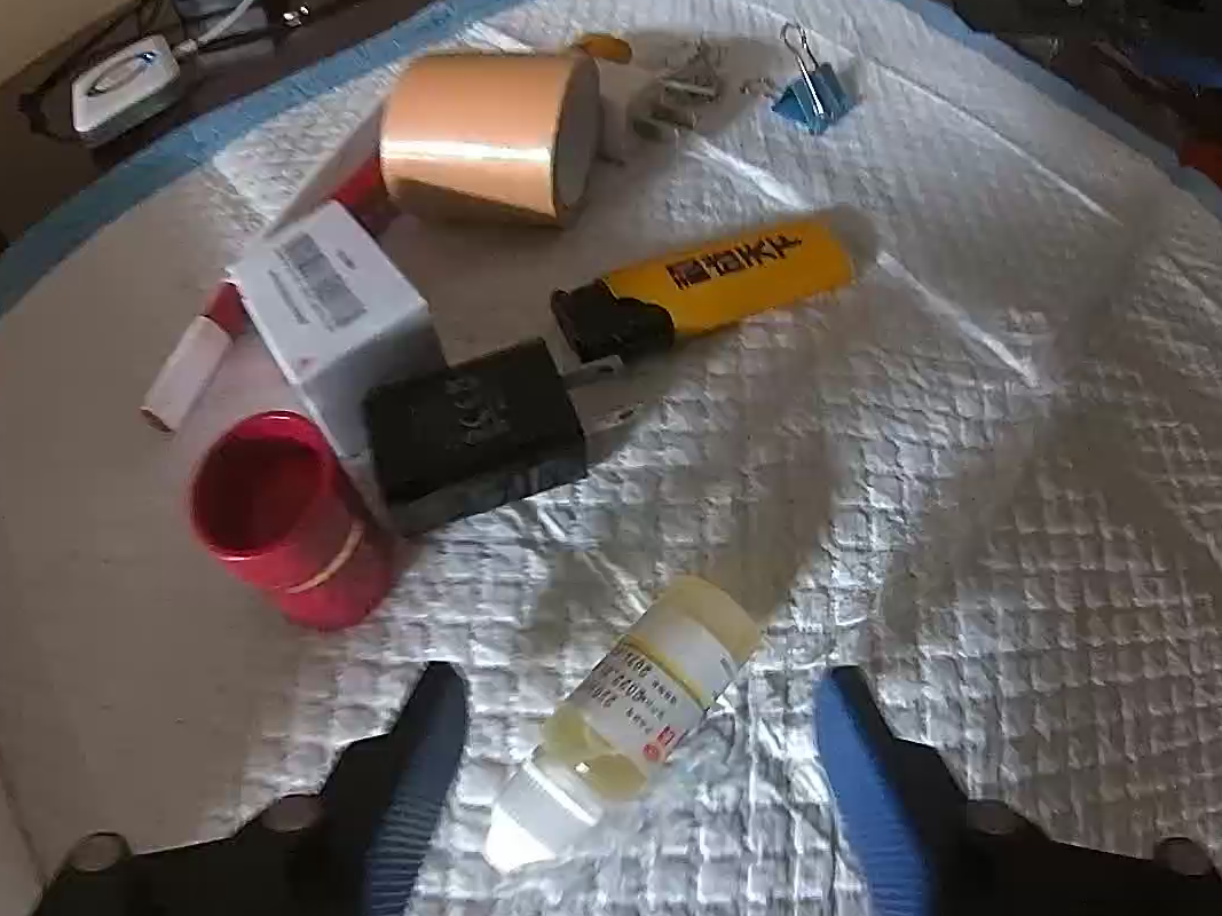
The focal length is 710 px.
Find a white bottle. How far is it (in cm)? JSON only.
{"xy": [605, 743], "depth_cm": 11.2}
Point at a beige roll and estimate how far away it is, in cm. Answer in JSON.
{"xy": [478, 133], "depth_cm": 15.3}
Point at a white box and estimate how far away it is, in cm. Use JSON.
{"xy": [345, 324], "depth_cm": 13.1}
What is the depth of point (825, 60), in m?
0.248
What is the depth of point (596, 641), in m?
0.136
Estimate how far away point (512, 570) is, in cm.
14.2
